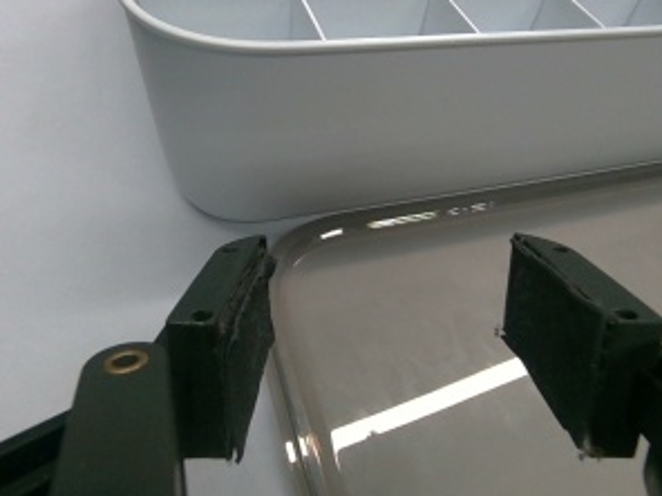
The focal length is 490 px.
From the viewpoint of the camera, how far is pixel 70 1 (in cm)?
26.5

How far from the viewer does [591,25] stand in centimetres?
20.3

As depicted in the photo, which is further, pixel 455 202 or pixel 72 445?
pixel 455 202

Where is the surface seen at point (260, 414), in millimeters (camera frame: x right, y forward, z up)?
(-20, 142, -48)

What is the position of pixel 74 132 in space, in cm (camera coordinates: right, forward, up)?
(-10.7, 20.3, 4.8)

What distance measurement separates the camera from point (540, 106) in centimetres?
16.9

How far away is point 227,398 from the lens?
2.83 inches

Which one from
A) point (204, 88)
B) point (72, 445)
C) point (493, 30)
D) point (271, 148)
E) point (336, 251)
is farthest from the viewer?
point (493, 30)

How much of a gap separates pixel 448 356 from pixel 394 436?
3.3 centimetres

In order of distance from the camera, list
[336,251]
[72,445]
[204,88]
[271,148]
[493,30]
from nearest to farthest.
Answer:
1. [72,445]
2. [204,88]
3. [271,148]
4. [336,251]
5. [493,30]

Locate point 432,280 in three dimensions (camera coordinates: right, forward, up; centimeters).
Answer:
(3.7, 17.7, -1.2)

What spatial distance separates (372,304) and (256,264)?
0.274 ft

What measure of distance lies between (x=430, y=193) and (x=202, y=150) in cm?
9.2

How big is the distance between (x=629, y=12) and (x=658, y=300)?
158mm

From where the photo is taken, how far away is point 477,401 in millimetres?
151

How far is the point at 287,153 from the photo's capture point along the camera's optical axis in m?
0.15

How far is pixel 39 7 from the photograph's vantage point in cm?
25.7

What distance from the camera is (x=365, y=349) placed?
6.19 inches

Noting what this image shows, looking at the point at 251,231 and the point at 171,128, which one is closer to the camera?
the point at 171,128

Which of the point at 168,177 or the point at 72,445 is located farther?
the point at 168,177

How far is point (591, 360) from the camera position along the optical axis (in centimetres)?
7.3

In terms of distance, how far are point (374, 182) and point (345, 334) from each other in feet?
0.19

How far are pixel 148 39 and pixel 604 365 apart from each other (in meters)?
0.12
